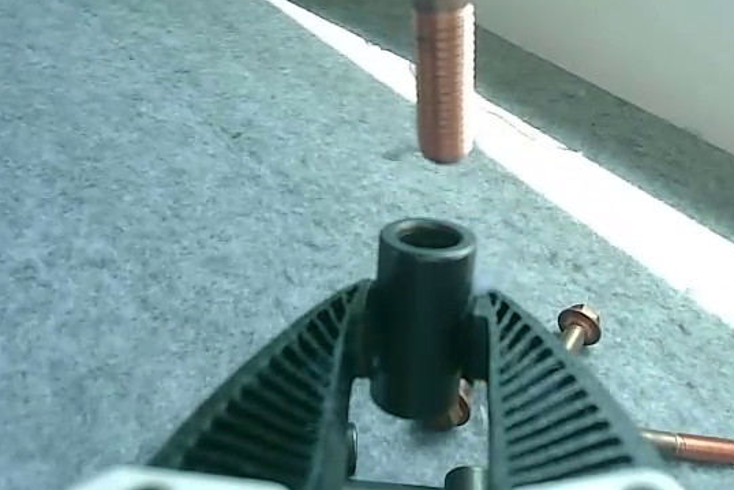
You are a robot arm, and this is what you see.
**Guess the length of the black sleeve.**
4.0 cm, roughly.

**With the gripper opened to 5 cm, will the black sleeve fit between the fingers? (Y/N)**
Y

